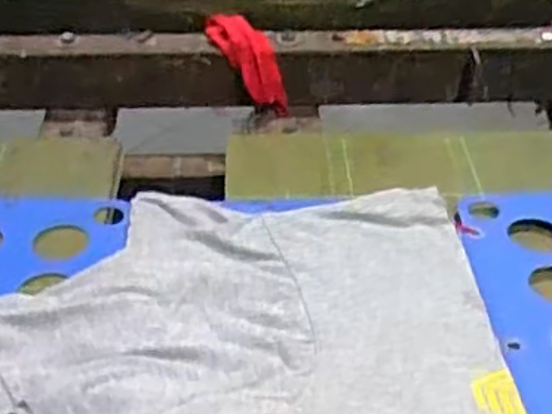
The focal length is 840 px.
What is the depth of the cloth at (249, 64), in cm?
75.3
